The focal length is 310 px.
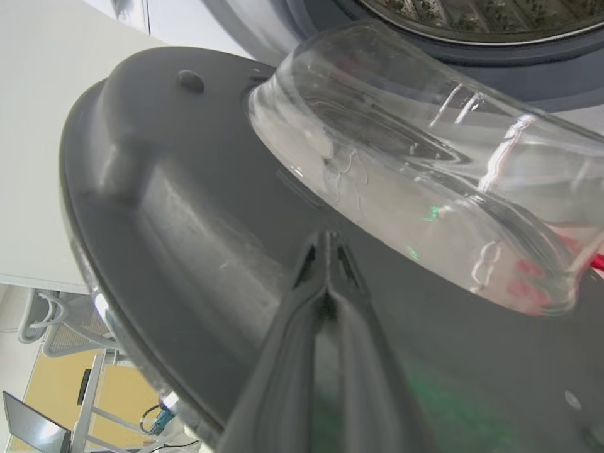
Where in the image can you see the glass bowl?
(425,158)

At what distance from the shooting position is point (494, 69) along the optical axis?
36.8 centimetres

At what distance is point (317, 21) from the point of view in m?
0.346

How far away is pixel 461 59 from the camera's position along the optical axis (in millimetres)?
400

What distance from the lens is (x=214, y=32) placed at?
361mm

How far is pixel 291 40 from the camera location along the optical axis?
35.3cm

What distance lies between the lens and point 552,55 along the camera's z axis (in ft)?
0.998
